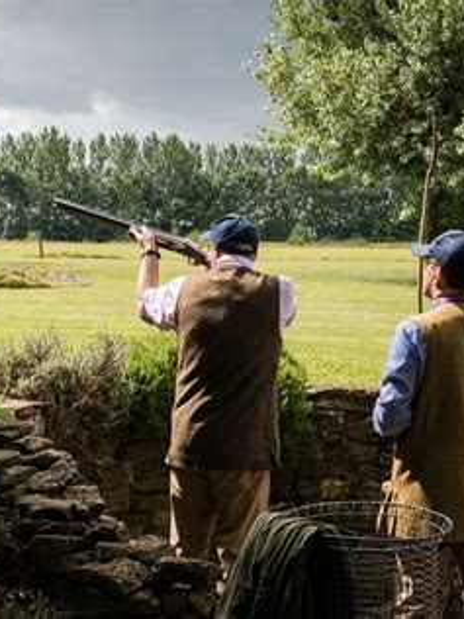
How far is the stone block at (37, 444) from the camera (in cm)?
474.2
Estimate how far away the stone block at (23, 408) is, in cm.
574.0
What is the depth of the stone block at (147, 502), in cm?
675.4
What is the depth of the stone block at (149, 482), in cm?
671.9
